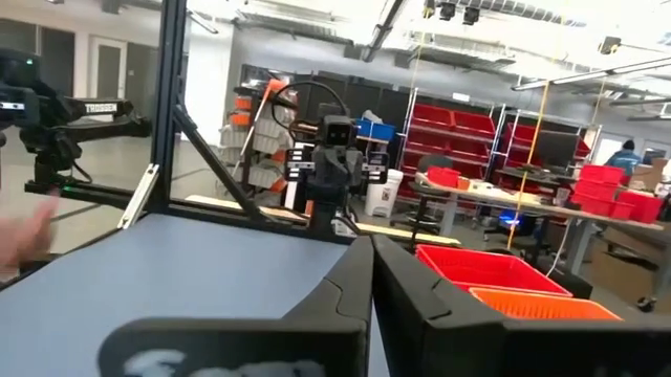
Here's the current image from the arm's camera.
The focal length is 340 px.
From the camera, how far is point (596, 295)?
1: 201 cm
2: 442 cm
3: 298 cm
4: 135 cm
3
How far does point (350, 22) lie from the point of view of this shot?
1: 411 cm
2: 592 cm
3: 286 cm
1
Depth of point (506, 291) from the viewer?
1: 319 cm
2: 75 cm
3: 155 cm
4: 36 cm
4
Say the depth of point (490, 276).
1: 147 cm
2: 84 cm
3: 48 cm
3
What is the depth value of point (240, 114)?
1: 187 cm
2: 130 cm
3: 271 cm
3
